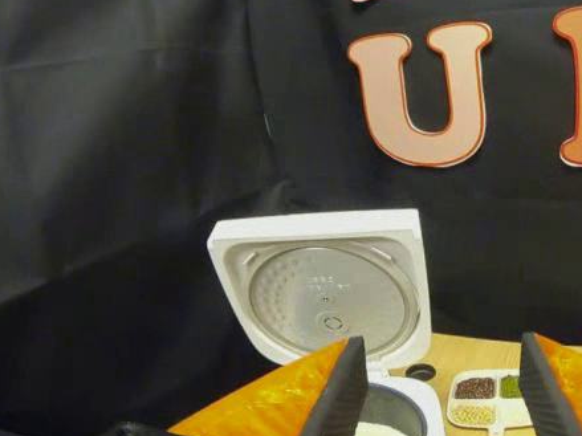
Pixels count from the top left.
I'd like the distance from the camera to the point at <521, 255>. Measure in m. Around 0.736 m.
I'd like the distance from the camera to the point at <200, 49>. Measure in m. Around 0.961 m.
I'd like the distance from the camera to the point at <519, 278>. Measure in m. Around 0.757 m.
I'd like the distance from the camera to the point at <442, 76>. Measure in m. Around 0.742 m.
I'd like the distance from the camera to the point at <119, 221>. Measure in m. Around 0.807 m.
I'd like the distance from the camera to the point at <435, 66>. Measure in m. Around 0.746 m.
